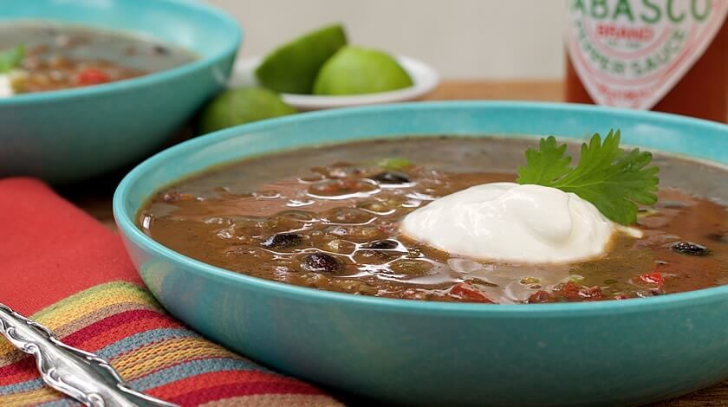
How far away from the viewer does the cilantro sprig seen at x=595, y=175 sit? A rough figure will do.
57cm
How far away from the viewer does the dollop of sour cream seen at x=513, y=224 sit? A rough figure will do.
54cm
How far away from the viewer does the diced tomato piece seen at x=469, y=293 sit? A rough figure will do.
50cm
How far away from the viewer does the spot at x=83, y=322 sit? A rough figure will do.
54cm
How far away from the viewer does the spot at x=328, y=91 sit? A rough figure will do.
80cm
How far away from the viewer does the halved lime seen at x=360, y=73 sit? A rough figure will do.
80cm
